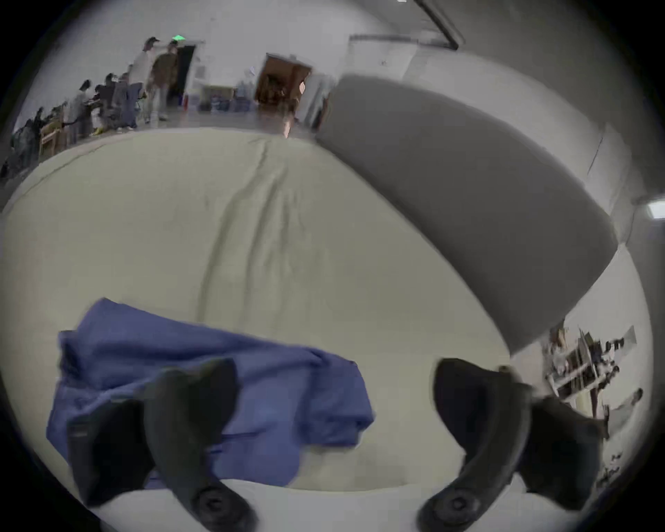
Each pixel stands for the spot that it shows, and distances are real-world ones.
The point at (478,208) and the point at (390,354) sit about 0.50 m from each other.
Along the camera's viewing axis, the point at (406,384) is 0.25 m out.
Looking at the point at (500,232) and the point at (191,349), the one further back is the point at (500,232).
Looking through the camera, the point at (376,356) is about 0.27 m away.
The point at (390,354) has a depth from the camera of 0.28 m.
The range offset of the point at (441,237) beyond the point at (478,208) is 0.12 m.
